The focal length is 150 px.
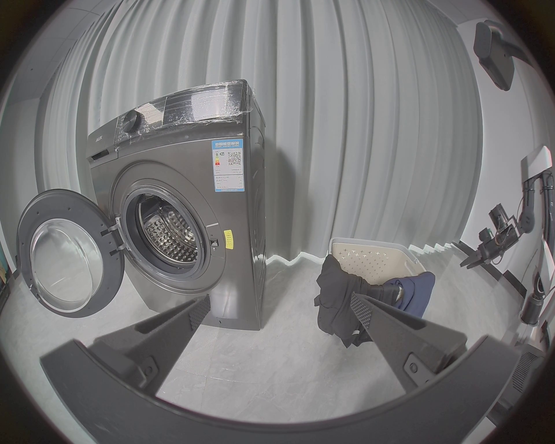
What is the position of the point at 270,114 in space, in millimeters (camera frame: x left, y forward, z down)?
(39, 693, -566)

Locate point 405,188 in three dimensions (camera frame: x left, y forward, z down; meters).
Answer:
(-0.902, 0.844, -0.230)

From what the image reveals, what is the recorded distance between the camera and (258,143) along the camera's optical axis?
42.8cm

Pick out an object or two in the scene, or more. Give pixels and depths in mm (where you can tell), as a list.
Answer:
- door (63, 257)
- drum (171, 232): 663 mm

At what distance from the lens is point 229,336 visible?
53.9cm

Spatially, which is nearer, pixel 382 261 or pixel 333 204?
pixel 382 261

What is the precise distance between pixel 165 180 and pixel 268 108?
65.1 centimetres

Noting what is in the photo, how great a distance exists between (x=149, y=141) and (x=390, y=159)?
3.778 feet

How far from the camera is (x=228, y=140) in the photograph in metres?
0.273

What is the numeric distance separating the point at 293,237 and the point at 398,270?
62.1 centimetres

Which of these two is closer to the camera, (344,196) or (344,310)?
(344,310)

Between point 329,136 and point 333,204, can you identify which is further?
point 333,204

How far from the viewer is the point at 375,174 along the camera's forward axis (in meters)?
0.849

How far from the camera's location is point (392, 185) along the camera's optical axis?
854mm

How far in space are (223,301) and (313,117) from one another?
99.2 centimetres

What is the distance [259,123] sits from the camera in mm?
420

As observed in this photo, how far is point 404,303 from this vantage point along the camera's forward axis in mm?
367

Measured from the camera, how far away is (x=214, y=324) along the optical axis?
0.545m
